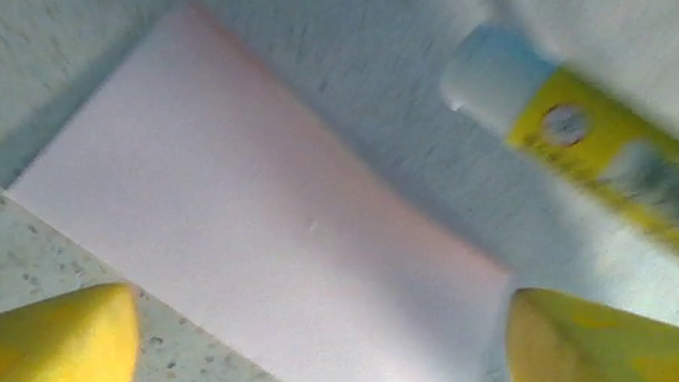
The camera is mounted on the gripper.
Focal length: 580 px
1. Is the strip of image to the left of the glue stick @ (608, 169) narrower than the strip to its right?
no
2. If this photo were rotated 90 degrees clockwise, would the glue stick @ (608, 169) end up below or above the envelope @ (269, 243)?
below
3. A time-of-flight sensor at the camera times light round trips. Which gives the shorter round trip: the glue stick @ (608, 169) or the envelope @ (269, 243)?
the glue stick
